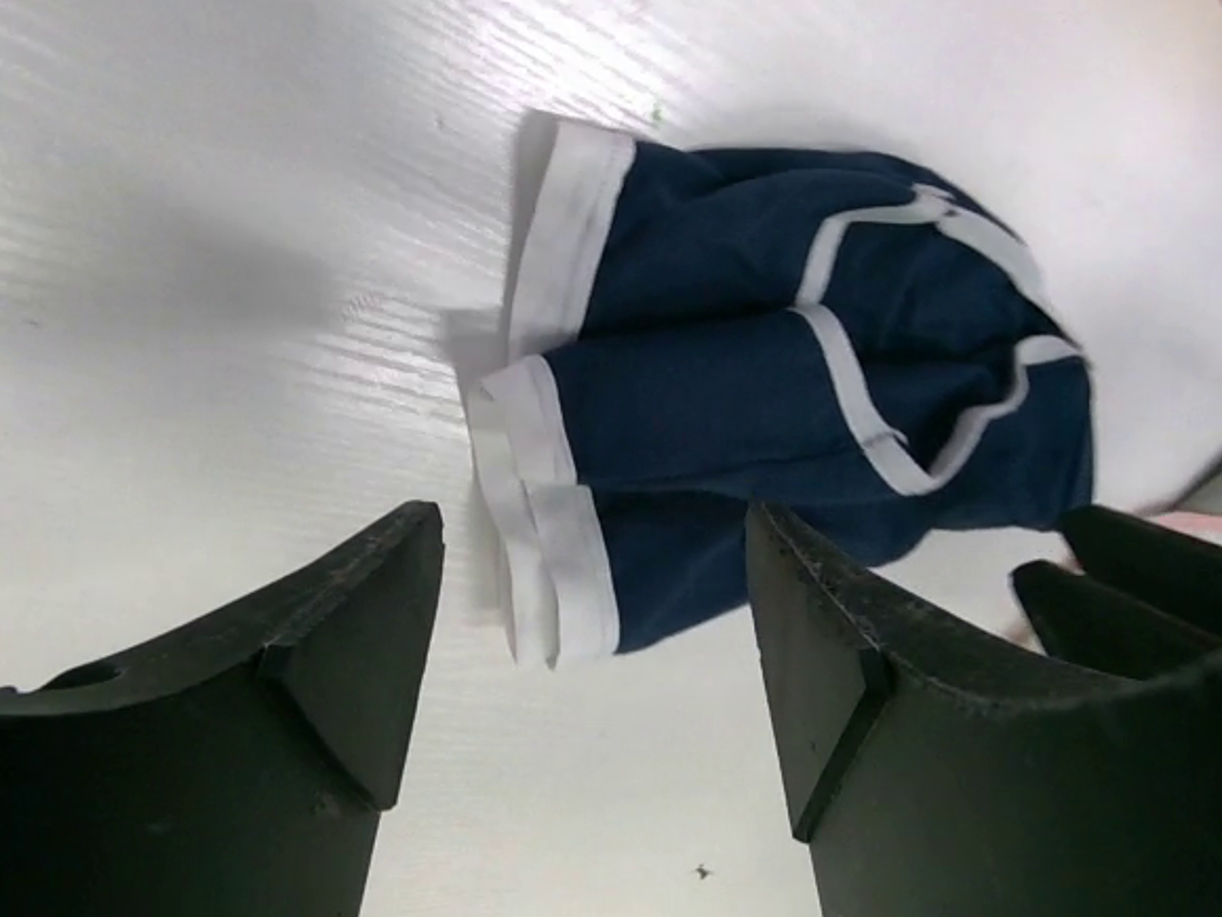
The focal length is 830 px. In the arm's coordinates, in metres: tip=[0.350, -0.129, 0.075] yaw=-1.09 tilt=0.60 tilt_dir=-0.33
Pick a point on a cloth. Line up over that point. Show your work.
Cloth: at (814, 332)
Spot straight below the gripper: (509, 414)
Offset right in the image ≈ 0.080 m
Offset up in the image ≈ 0.007 m
Image right, in the arm's axes = (cos(yaw), sin(yaw)) = (cos(-1.09), sin(-1.09)) = (0.462, -0.887)
Image up, in the arm's axes = (-sin(yaw), cos(yaw)) = (0.887, 0.462)
Move = offset right × image right + offset up × image up = 0.080 × (0.462, -0.887) + 0.007 × (0.887, 0.462) = (0.043, -0.068) m
Goal = tip + move = (0.350, -0.129) + (0.043, -0.068) = (0.393, -0.197) m
Length of the move = √(0.043² + (-0.068)²) = 0.080 m
Lined up before the move (within 0.02 m)? 0.080 ≥ 0.02, so no
